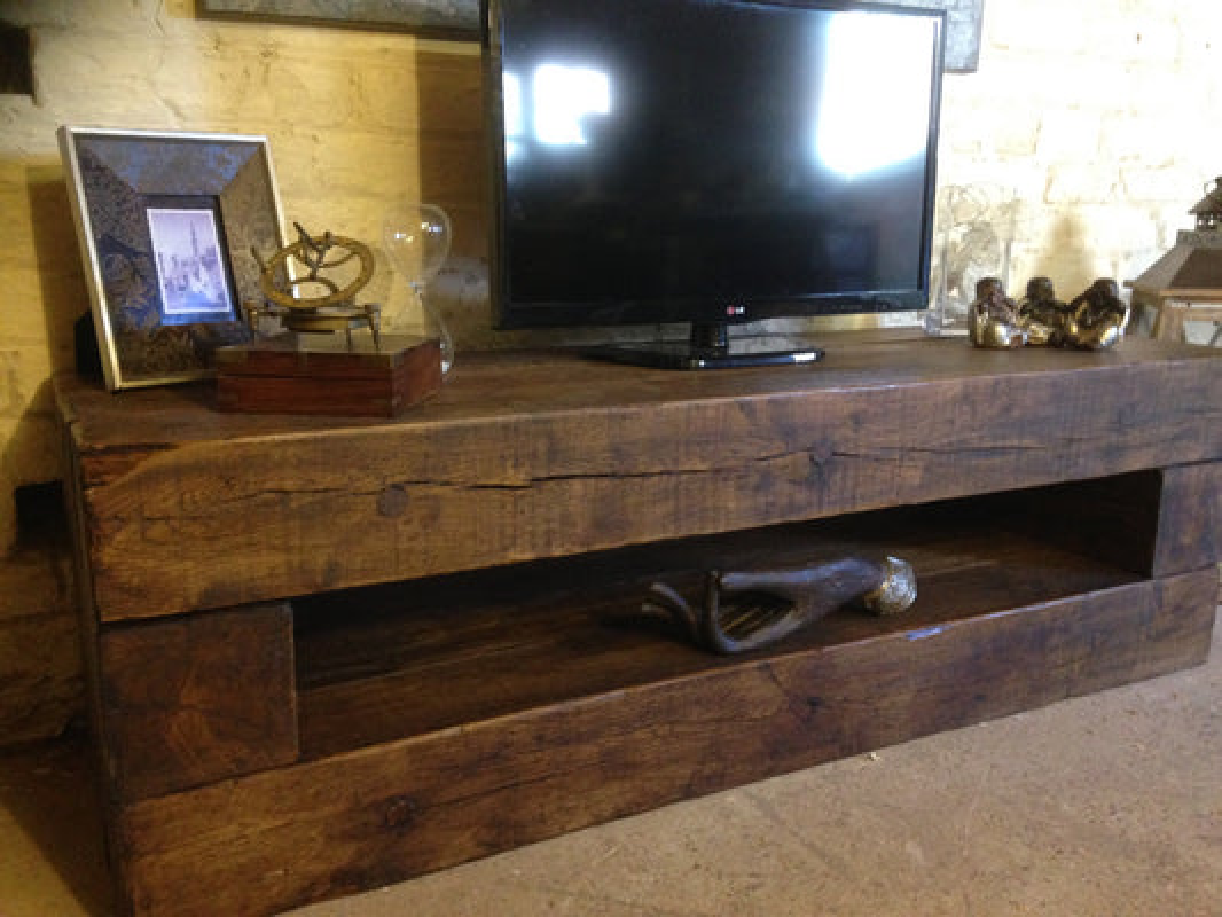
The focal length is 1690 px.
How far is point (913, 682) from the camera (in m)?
1.972
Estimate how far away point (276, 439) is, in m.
1.541
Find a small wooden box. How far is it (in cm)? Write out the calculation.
Location: (329, 374)
Opposite edges: (218, 379), (441, 372)
Size in the image = √((441 − 218)² + (379 − 372)²) = 223 px
Physical size ≈ 21.2 cm
Depth = focal length × physical size / size in the image = 1690 × 21.2 / 223 = 160.7 cm
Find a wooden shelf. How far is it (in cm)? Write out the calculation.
Location: (606, 620)
Opposite edges: (303, 675), (1129, 571)
Size in the image = √((1129 − 303)² + (675 − 571)²) = 833 px
Physical size ≈ 95.5 cm
Depth = focal length × physical size / size in the image = 1690 × 95.5 / 833 = 193.8 cm
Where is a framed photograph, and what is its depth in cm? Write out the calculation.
Location: (170, 244)
Opposite edges: (163, 383), (173, 134)
Size in the image = √((173 − 163)² + (383 − 134)²) = 249 px
Physical size ≈ 26.5 cm
Depth = focal length × physical size / size in the image = 1690 × 26.5 / 249 = 179.9 cm
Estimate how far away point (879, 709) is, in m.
1.956
